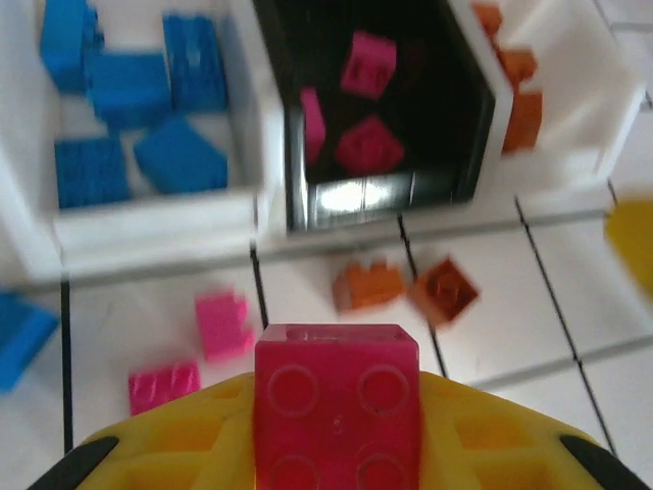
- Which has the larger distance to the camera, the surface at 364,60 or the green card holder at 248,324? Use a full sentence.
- I can't spot any green card holder.
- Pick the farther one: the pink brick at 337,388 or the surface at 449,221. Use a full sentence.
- In this photo, of the pink brick at 337,388 and the surface at 449,221, the more distant one is the surface at 449,221.
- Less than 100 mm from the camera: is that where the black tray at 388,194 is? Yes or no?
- no
